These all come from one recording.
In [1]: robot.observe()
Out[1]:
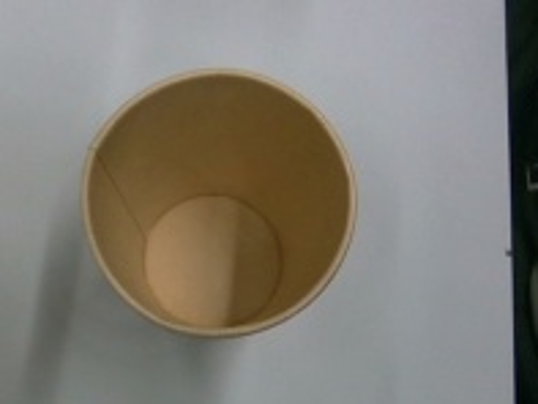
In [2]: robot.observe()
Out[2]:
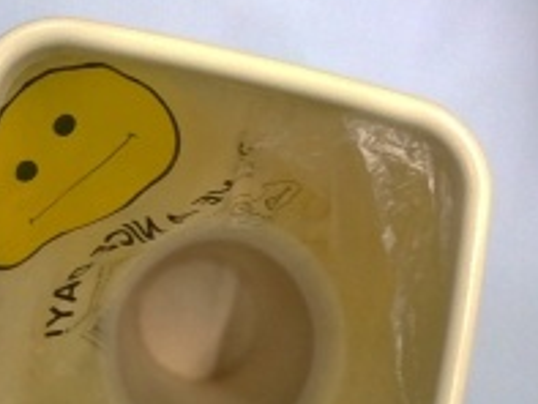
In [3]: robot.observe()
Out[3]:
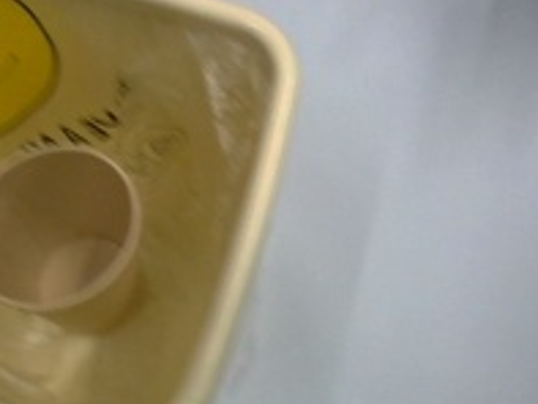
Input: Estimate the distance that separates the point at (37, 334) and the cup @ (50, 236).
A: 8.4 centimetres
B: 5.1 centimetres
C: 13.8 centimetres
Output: B
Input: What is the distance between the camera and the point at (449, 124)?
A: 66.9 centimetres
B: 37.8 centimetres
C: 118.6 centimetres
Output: B
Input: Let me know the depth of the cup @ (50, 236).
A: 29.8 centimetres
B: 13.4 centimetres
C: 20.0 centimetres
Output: A
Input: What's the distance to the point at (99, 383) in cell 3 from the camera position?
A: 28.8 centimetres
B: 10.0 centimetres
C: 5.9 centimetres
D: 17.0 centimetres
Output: A
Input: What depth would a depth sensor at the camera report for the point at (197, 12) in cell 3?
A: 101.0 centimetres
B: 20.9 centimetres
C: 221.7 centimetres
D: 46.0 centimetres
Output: B
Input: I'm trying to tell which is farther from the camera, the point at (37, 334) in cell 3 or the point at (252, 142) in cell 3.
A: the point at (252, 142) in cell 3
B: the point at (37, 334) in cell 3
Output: B
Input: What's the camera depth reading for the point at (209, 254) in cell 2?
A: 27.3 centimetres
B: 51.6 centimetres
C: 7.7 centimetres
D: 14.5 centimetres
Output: A
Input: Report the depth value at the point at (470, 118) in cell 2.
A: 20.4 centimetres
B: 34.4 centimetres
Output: B
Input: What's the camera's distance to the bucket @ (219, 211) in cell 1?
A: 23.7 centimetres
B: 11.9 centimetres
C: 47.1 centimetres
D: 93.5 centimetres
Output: A
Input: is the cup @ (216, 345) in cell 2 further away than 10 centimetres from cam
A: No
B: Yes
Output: B
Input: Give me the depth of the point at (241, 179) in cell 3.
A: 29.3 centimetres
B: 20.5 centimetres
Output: B
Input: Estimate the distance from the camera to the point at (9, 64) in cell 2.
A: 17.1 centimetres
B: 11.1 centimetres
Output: A
